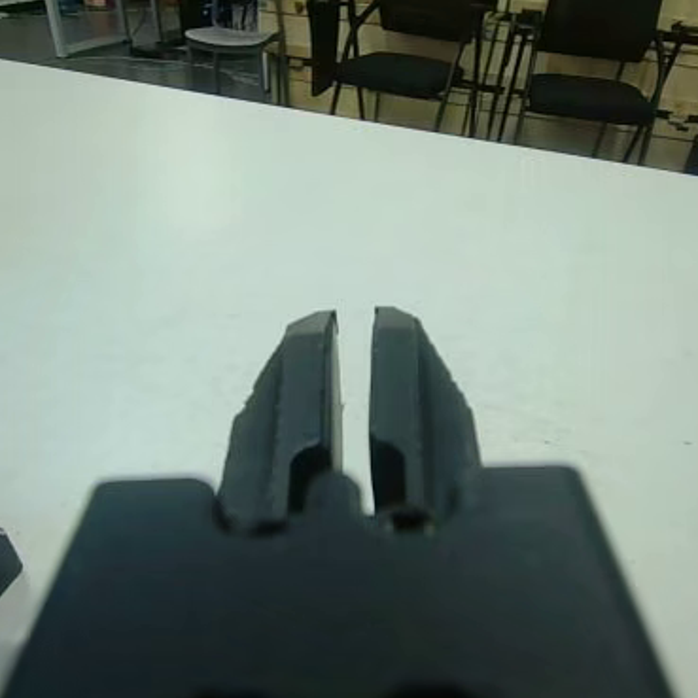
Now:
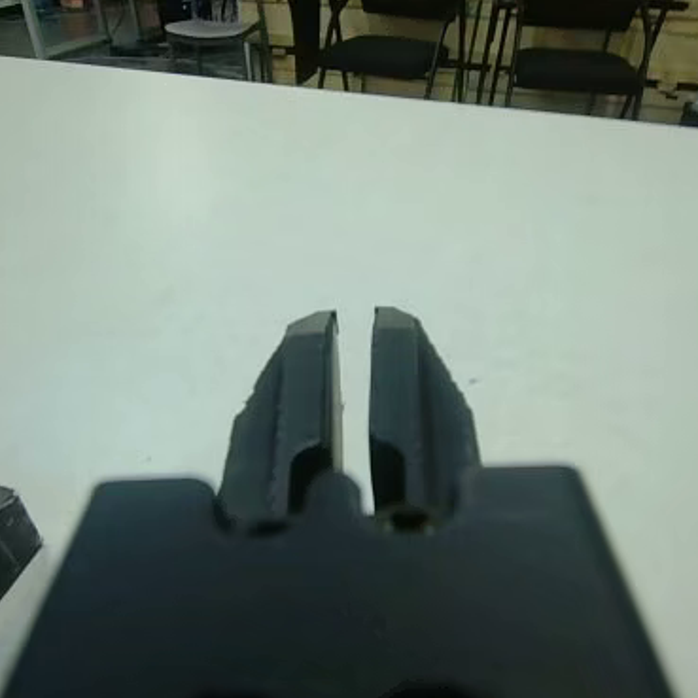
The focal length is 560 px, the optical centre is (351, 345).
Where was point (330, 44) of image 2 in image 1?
[346, 58]
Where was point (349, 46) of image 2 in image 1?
[365, 61]
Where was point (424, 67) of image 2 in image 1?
[439, 86]
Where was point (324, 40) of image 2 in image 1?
[341, 54]
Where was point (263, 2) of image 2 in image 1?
[283, 14]
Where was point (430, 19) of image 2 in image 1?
[446, 40]
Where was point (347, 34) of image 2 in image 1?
[364, 50]
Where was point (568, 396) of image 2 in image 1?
[553, 441]
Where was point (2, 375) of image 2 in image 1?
[8, 390]
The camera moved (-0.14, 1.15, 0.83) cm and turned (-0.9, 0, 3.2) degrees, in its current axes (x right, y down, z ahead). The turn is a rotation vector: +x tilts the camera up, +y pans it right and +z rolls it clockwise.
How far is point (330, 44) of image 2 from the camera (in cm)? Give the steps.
Match in image 1: (346, 58)
Lens distortion: small
Corrected for the turn = (346, 58) rotated by (0.9, 0, -3.2) degrees = (330, 48)
Parallax in y = 48 - 44 = 4 px, too small to triangulate
Depth by eye ≈ 222.4 cm
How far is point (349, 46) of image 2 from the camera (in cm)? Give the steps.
Match in image 1: (365, 61)
Lens distortion: small
Corrected for the turn = (365, 61) rotated by (0.9, 0, -3.2) degrees = (349, 50)
Parallax in y = 50 - 46 = 4 px, too small to triangulate
Depth by eye ≈ 218.3 cm
